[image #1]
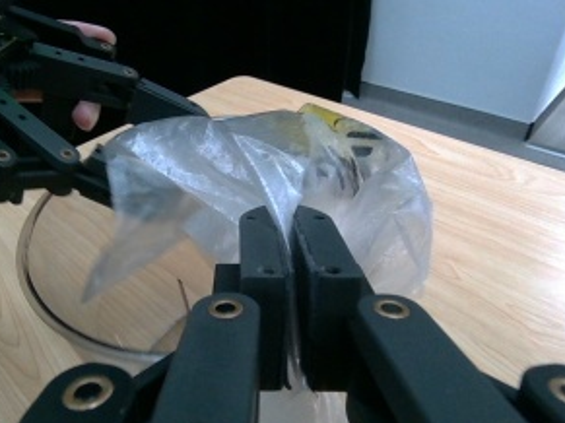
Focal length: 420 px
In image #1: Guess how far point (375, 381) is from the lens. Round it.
6 cm
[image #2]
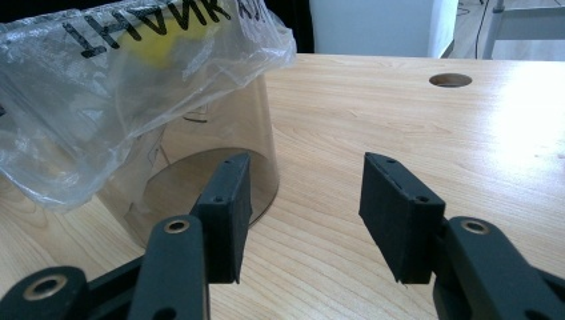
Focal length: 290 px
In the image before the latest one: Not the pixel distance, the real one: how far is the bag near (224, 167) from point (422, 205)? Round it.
7 cm
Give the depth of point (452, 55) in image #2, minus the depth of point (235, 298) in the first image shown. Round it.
195 cm
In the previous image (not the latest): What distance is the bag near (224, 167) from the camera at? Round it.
14 cm
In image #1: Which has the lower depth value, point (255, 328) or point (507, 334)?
Point (255, 328)
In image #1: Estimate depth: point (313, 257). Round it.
8 cm
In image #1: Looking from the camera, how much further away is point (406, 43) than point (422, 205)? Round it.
163 cm
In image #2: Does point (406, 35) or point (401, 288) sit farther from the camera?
Point (406, 35)
